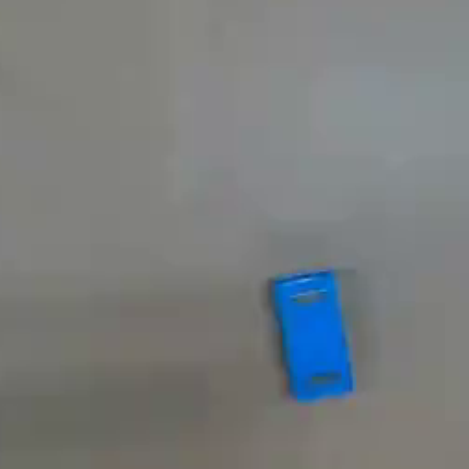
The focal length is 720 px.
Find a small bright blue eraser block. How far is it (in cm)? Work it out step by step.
Location: (307, 309)
Edge pixels: (301, 274), (324, 395)
Apparent span = sqrt((324 - 301)^2 + (395 - 274)^2) = 123 px
Real span: about 10.8 cm
Depth = focal length * real span / apparent span = 720 * 10.8 / 123 = 63.2 cm
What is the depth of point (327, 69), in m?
0.630
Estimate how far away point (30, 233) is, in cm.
63.3
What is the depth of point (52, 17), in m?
0.618
